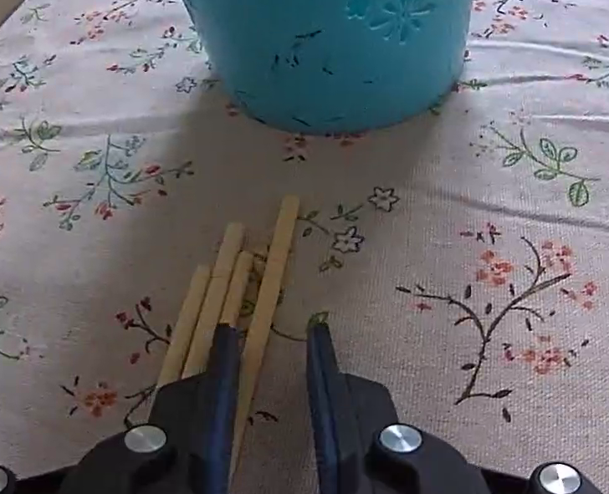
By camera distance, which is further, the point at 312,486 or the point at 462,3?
the point at 462,3

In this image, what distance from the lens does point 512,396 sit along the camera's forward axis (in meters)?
0.12

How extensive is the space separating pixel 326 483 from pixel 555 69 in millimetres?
175

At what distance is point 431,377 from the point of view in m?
0.12

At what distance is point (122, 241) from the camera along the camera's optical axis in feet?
0.53

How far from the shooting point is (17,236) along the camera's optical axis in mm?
170

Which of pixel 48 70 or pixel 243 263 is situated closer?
pixel 243 263

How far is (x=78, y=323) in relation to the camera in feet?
0.48

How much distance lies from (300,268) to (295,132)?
5.5cm

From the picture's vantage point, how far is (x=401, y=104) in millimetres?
167

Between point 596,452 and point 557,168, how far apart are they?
0.09m

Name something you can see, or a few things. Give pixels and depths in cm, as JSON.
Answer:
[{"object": "floral tablecloth", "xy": [605, 242], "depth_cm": 13.5}]

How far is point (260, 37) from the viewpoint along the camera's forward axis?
143 millimetres

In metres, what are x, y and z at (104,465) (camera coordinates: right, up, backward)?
(-0.031, -0.035, -0.072)

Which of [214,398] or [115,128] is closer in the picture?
[214,398]

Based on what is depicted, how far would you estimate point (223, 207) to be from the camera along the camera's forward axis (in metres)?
0.17

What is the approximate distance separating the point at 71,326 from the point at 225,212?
6.1cm

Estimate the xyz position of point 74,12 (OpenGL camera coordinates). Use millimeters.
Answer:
(-135, 138, -260)
